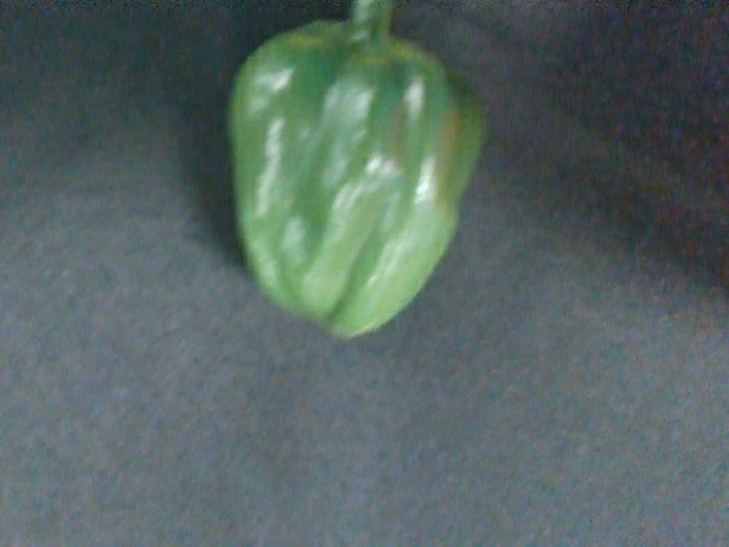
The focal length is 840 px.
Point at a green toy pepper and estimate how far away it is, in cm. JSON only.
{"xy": [357, 131], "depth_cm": 14.7}
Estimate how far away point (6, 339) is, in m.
0.192
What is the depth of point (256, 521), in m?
0.191
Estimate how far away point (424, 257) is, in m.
0.155
